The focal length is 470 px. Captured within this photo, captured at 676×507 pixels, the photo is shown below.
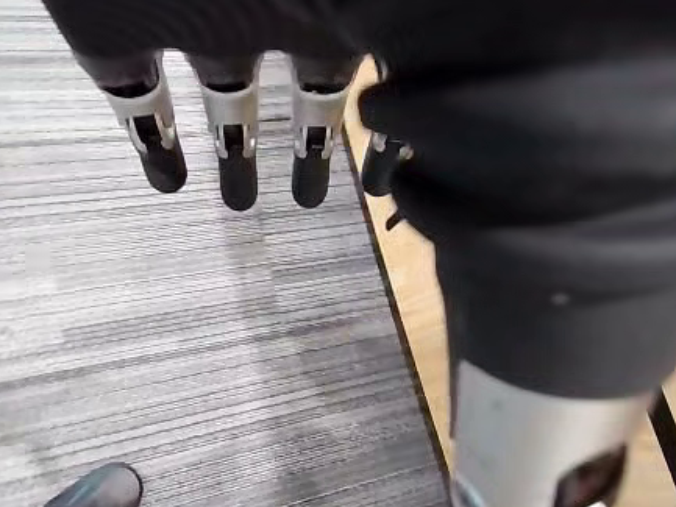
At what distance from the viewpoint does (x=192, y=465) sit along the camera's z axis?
610mm

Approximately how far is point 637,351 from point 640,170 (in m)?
0.024

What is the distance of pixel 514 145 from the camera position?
2.15 inches

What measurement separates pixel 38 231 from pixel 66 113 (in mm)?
210

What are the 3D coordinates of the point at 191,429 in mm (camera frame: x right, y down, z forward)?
(-208, 250, 628)

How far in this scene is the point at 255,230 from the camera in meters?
0.781

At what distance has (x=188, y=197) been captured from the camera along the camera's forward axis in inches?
30.01

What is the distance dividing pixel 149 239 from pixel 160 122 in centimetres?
61.7

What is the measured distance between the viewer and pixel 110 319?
64.8cm

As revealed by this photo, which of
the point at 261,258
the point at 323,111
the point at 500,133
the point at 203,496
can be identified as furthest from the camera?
the point at 261,258

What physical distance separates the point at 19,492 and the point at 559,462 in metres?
0.689

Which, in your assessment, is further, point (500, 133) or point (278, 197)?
point (278, 197)

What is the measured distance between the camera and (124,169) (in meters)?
0.745

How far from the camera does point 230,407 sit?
658 millimetres

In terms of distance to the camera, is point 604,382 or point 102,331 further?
point 102,331

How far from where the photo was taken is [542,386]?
0.066 metres

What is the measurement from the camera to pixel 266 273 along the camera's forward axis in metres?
0.759

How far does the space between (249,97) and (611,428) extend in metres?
0.127

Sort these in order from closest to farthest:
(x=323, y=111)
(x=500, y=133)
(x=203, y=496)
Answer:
1. (x=500, y=133)
2. (x=323, y=111)
3. (x=203, y=496)

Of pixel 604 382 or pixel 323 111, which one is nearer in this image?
pixel 604 382

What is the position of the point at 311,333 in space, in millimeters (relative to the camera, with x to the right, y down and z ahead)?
(-43, 128, 746)

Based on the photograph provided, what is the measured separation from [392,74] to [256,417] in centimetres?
66.6

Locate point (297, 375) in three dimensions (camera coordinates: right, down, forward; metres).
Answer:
(-0.063, 0.189, 0.712)
